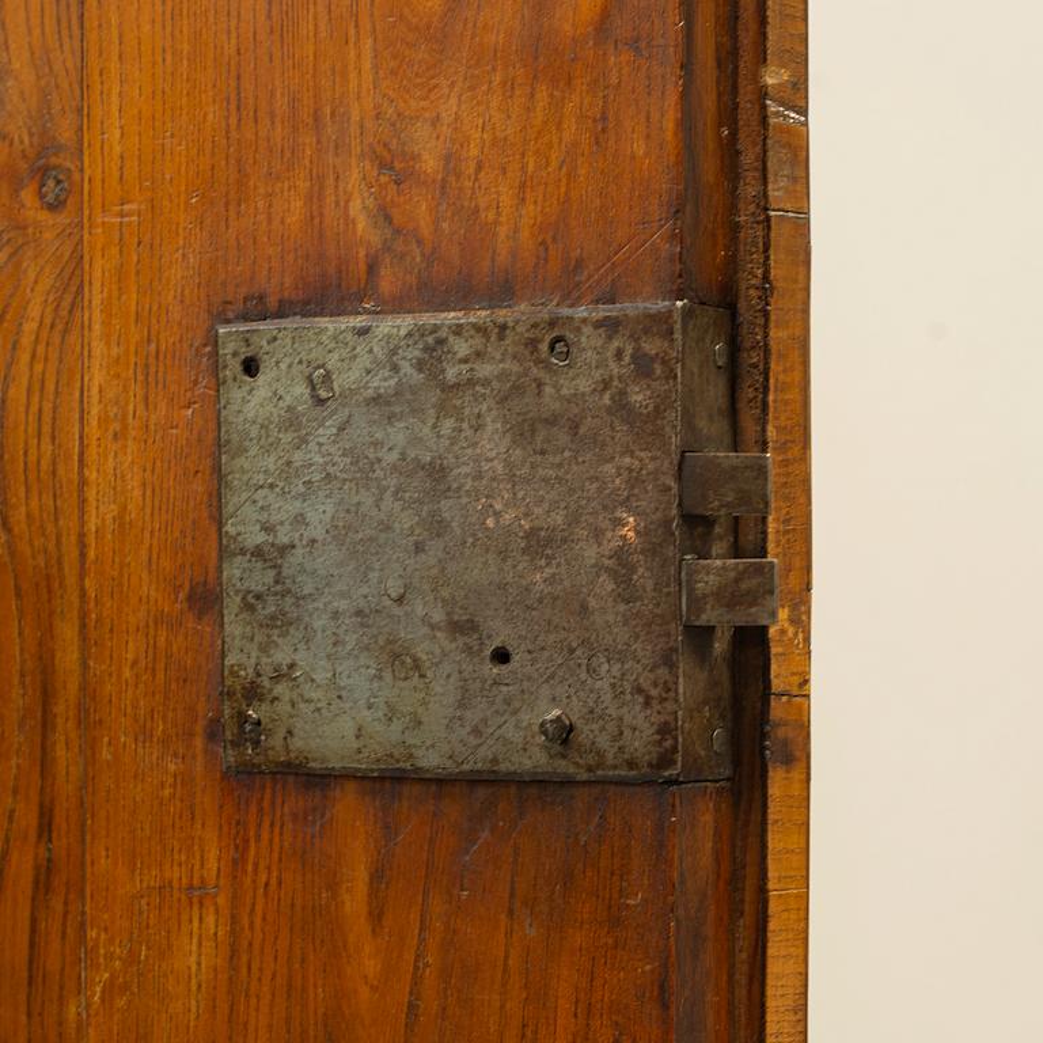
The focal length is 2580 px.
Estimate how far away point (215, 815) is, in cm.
81.6
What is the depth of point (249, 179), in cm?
81.3
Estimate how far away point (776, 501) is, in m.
0.794
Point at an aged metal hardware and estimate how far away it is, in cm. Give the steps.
Position in the image: (482, 545)
Edge pixels: (222, 549), (763, 504)
Size in the image = √((763 - 222)² + (549 - 504)²) = 543 px
Actual size ≈ 16.5 cm
Depth = focal length · actual size / size in the image = 2580 · 16.5 / 543 = 78.4 cm
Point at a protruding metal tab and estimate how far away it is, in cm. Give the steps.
Position in the image: (728, 592)
Edge pixels: (681, 591), (777, 592)
Size in the image = √((777 - 681)² + (592 - 591)²) = 96 px
Actual size ≈ 2.9 cm
Depth = focal length · actual size / size in the image = 2580 · 2.9 / 96 = 77.9 cm
